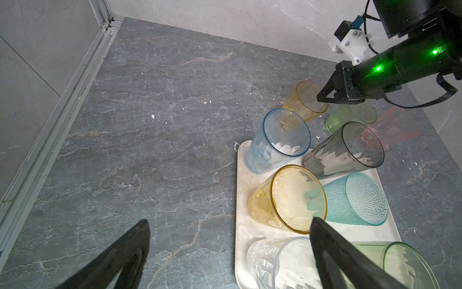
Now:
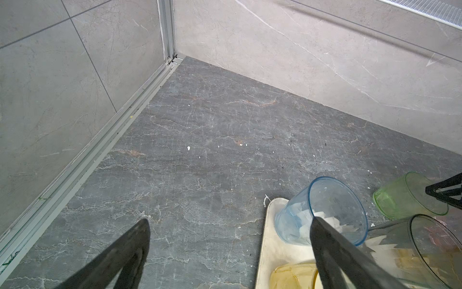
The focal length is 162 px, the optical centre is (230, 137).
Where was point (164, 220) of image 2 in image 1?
[145, 185]
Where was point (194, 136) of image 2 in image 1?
[156, 104]
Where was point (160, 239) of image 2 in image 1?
[146, 200]
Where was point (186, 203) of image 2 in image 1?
[163, 165]
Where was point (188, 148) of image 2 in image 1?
[153, 116]
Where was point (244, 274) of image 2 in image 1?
[226, 206]
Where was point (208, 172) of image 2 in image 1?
[178, 134]
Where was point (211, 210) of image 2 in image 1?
[188, 165]
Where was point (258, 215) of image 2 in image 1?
[231, 159]
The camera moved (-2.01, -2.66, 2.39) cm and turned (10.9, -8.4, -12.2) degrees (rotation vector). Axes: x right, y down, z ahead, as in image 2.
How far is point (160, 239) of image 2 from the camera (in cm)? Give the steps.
Same point in image 1: (146, 200)
Lens distortion: small, but non-square pixels can throw off triangulation
Depth ≈ 27.8 cm
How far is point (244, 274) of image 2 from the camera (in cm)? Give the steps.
Same point in image 1: (226, 206)
Lens distortion: small, but non-square pixels can throw off triangulation
Depth ≈ 27.4 cm
